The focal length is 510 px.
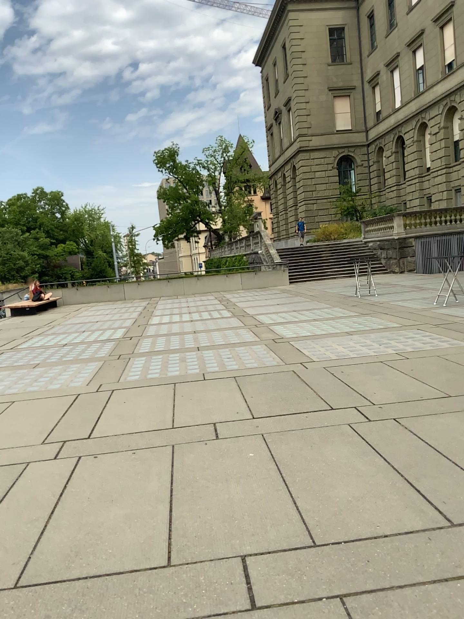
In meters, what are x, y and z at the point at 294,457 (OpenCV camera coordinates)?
(0.45, 1.08, 3.73)

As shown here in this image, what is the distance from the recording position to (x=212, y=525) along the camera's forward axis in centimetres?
289

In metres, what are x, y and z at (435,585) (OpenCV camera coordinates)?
(0.88, 1.21, 2.24)

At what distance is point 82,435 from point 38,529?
63.3 inches

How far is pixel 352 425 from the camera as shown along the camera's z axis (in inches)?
168

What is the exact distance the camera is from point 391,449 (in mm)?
3730

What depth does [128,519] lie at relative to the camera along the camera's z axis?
3020mm

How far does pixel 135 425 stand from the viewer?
4.74 m

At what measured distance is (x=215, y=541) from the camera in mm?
2719

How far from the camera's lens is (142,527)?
9.60ft

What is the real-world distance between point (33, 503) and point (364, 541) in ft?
6.86

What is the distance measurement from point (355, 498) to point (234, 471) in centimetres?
88

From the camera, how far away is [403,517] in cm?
280

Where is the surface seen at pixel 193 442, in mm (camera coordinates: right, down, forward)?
(-324, 1102, 4203)

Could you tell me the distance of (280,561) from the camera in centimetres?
250
